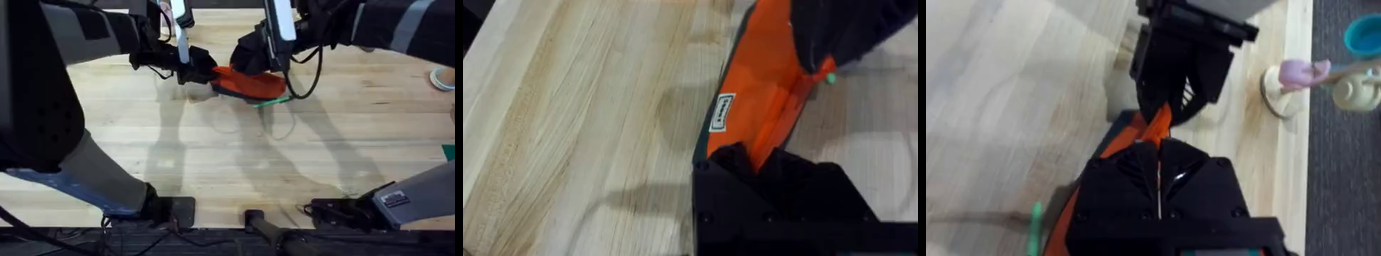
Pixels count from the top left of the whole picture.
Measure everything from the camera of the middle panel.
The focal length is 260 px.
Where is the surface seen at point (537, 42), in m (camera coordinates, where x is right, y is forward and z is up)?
(-0.189, 0.323, 0.109)

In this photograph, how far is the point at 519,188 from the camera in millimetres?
267

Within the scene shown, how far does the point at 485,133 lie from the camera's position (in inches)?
11.35

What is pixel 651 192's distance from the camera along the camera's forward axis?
0.257m

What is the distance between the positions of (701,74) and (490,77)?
0.829ft

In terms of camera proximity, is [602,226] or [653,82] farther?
[653,82]

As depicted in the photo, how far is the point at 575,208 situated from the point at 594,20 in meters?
0.227

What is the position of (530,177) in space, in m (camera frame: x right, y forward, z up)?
(-0.165, 0.269, -0.049)

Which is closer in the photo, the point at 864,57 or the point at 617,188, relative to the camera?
the point at 617,188

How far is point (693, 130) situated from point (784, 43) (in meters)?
0.122

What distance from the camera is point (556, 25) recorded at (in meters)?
0.329

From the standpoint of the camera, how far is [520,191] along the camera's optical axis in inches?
10.44

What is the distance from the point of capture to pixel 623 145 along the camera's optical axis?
0.900ft

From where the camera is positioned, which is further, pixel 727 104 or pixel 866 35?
pixel 727 104

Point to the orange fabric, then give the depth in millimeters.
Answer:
[762,106], 187 millimeters

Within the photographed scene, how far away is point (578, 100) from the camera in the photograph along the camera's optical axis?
0.965 ft

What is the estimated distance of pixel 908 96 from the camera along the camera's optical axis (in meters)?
0.272

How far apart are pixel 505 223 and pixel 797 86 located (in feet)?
0.969
